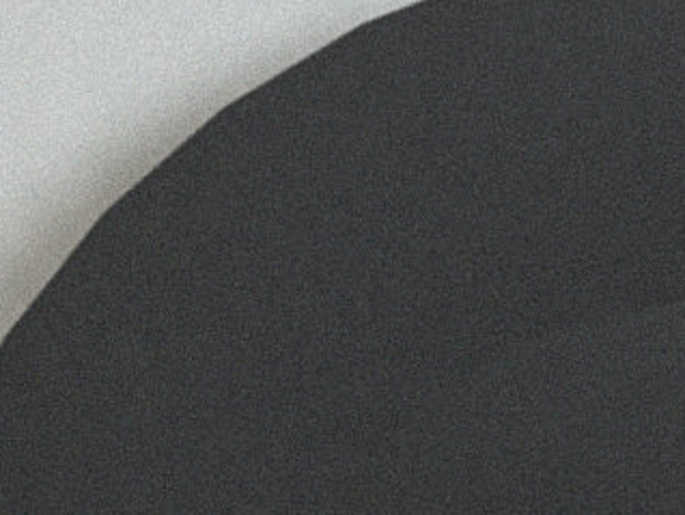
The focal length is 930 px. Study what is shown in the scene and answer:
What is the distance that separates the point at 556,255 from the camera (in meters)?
0.134

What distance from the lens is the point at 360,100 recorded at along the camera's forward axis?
0.123 meters

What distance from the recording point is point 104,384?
0.421ft

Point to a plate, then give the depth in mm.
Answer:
[595, 363], 140 mm

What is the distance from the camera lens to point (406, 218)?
0.423 ft

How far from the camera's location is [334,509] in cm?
14.2

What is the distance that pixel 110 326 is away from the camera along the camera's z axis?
0.126 m

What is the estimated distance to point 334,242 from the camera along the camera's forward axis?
0.129m
